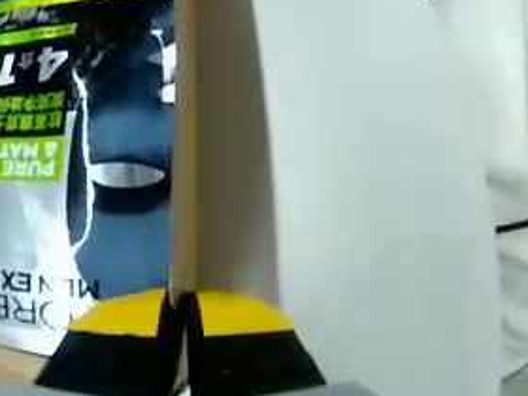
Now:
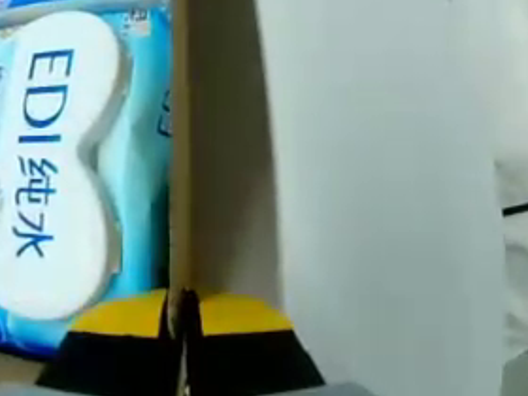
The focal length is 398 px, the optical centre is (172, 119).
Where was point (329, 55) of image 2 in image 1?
[324, 80]
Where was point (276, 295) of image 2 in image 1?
[276, 297]
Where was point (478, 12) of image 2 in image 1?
[469, 33]
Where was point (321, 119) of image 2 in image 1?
[317, 139]
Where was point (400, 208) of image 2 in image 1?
[392, 220]
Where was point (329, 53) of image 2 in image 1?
[324, 78]
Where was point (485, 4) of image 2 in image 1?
[476, 25]
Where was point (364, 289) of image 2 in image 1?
[358, 296]
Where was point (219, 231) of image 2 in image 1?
[222, 241]
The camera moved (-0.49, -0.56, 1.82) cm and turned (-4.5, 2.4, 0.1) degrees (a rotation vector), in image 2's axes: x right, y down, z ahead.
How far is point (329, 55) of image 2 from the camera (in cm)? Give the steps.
Match in image 1: (324, 80)
Lens distortion: too large to triangulate
Estimated depth ~ 19.3 cm
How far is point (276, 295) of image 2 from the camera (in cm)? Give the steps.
Match in image 1: (276, 297)
Lens distortion: too large to triangulate
Estimated depth ~ 15.9 cm
